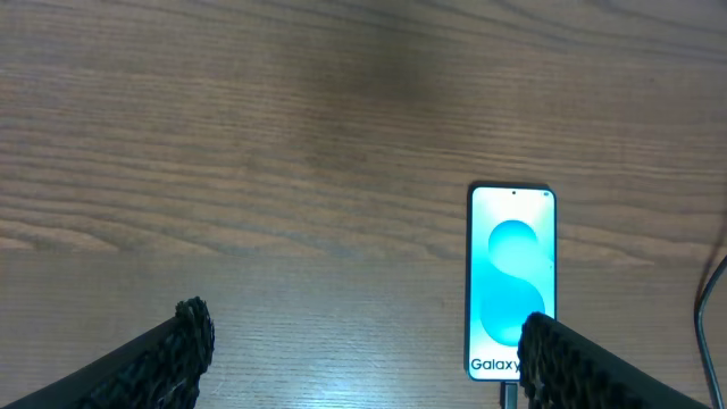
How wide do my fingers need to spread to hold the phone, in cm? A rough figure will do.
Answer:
about 8 centimeters
